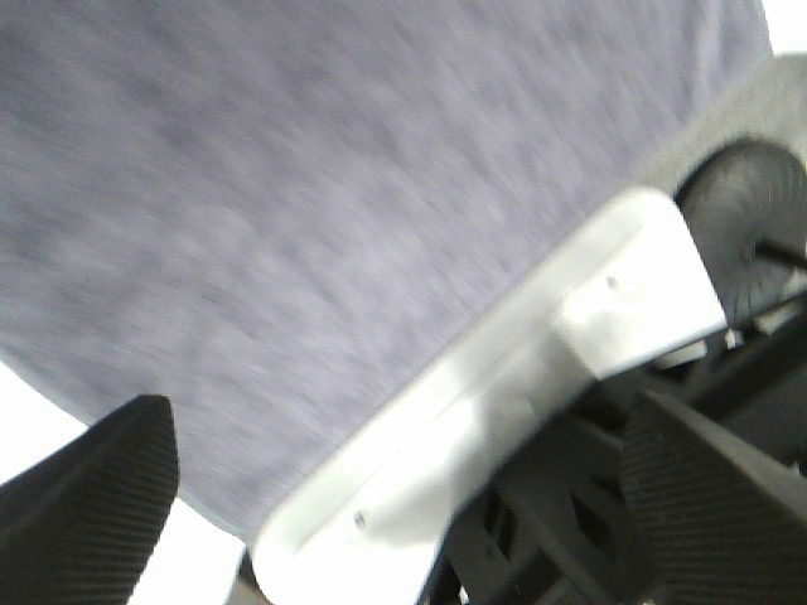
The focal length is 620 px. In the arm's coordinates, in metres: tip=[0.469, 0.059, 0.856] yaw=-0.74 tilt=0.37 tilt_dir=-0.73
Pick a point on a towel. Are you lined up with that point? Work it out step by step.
Towel: pixel (317, 189)
Spot straight below the gripper: (274, 248)
Gap right in the picture ≈ 0.017 m
Gap up in the picture ≈ 0.020 m
Picture right, in the arm's axes = (cos(yaw), sin(yaw)) = (cos(-0.74), sin(-0.74)) = (0.738, -0.674)
Picture up, in the arm's axes = (-sin(yaw), cos(yaw)) = (0.674, 0.738)
Move = gap right · picture right + gap up · picture up = 0.017 · (0.738, -0.674) + 0.020 · (0.674, 0.738) = (0.026, 0.003) m
Goal = tip + move = (0.469, 0.059) + (0.026, 0.003) = (0.495, 0.062) m
Distance to move = √(0.026² + 0.003²) = 0.026 m
Lined up (within 0.02 m)? 0.026 ≥ 0.02, so no
